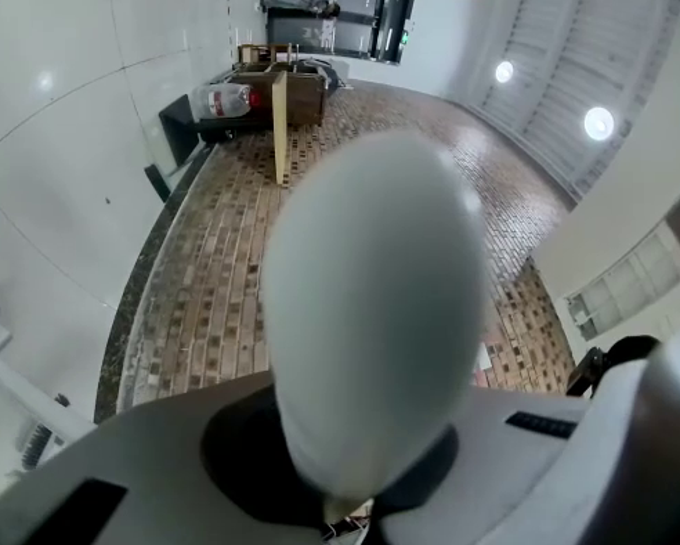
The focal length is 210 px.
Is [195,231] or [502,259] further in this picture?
[502,259]

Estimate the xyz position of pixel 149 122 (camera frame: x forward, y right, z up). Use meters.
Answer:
(0.658, -0.968, 0.763)

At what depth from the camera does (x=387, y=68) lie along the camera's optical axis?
11.940 ft

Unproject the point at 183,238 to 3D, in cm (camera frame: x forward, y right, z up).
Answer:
(87.1, -78.5, 16.1)

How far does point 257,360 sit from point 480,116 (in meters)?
6.76

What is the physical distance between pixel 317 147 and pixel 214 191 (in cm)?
91.5

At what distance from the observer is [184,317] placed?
0.69 meters

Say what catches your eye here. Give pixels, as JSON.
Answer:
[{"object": "dustpan handle", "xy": [24, 386]}]

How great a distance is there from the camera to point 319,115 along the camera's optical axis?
4.934 ft

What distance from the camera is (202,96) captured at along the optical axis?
993mm

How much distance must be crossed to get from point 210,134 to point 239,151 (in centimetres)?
31.7

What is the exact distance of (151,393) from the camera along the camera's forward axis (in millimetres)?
525

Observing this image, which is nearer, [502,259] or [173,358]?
[173,358]

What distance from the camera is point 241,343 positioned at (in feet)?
2.30

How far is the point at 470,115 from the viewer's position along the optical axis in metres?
3.81

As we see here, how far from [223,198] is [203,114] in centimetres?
77.5

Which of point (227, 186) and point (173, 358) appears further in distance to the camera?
point (227, 186)

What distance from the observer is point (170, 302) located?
710 millimetres
